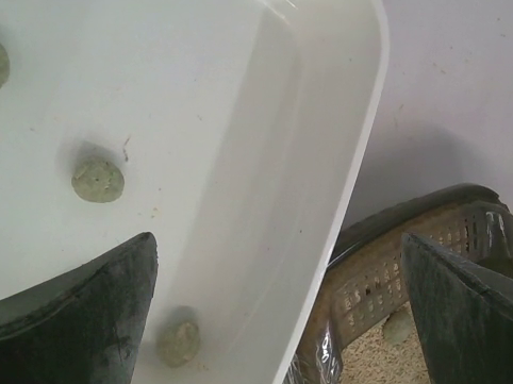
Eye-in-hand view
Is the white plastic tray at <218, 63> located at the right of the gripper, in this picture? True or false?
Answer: false
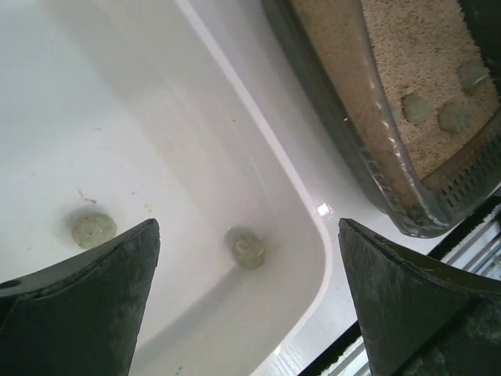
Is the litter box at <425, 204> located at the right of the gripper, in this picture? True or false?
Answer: true
